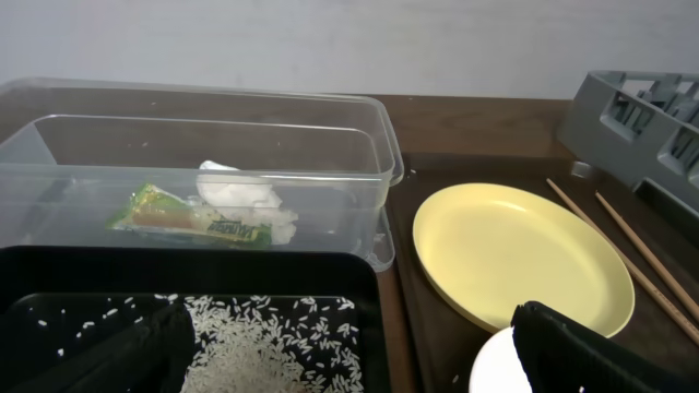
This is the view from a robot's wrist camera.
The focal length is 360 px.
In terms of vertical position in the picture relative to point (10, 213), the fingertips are further down.
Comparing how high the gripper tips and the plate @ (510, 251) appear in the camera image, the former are lower.
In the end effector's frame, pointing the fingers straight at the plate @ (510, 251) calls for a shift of 0.148 meters to the right and 0.119 meters down.
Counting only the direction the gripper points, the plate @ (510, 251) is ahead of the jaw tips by 0.204 meters.
